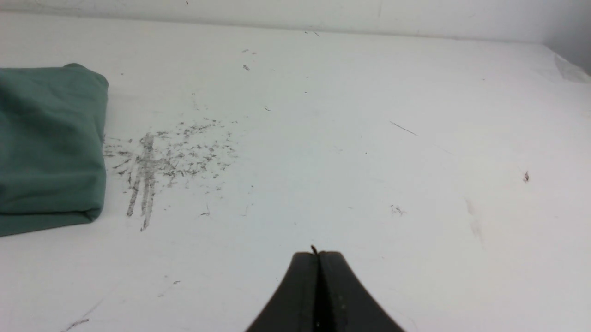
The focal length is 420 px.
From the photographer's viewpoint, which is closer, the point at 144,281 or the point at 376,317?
the point at 376,317

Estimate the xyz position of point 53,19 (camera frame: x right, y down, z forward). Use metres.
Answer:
(-0.436, -0.269, 0.729)

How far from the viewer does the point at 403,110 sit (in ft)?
1.725

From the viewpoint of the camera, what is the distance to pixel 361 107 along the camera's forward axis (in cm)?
52.5

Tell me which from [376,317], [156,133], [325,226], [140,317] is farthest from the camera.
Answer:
[156,133]

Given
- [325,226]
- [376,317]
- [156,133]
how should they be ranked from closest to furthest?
[376,317] < [325,226] < [156,133]

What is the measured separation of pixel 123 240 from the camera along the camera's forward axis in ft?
1.046

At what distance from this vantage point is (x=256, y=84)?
1.829ft

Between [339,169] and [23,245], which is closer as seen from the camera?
[23,245]

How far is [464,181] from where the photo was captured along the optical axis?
16.02 inches

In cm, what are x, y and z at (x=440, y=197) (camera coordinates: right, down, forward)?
(12.5, 2.2, 38.5)

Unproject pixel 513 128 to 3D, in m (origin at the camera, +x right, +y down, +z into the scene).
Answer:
(0.251, -0.054, 0.505)

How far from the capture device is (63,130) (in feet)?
1.158

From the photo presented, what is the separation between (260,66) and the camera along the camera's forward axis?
2.010 ft

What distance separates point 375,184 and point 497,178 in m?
0.125

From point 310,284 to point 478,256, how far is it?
272 millimetres

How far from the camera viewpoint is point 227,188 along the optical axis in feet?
1.233

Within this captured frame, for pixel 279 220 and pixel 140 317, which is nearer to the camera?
pixel 140 317

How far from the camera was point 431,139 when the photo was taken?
0.471 m

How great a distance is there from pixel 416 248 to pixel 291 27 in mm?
556

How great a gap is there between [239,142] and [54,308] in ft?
0.744

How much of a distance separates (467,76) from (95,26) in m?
0.611

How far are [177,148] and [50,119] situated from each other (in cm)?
11.2
